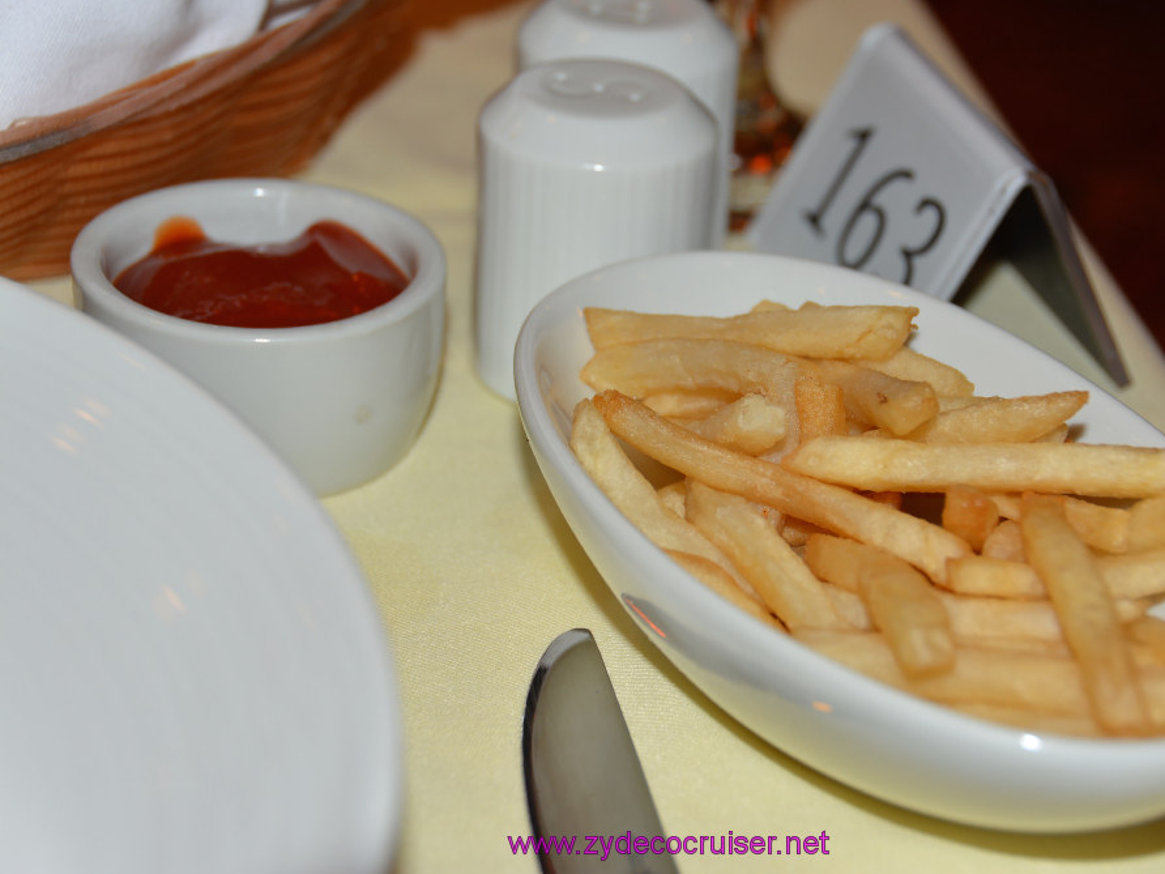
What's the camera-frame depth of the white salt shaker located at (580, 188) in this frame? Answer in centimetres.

45.0 cm

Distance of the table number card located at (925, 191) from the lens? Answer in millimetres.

495 mm

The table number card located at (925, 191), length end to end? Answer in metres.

0.108 m

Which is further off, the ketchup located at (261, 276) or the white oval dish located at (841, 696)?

the ketchup

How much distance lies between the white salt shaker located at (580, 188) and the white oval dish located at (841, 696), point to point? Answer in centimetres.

17.4 cm

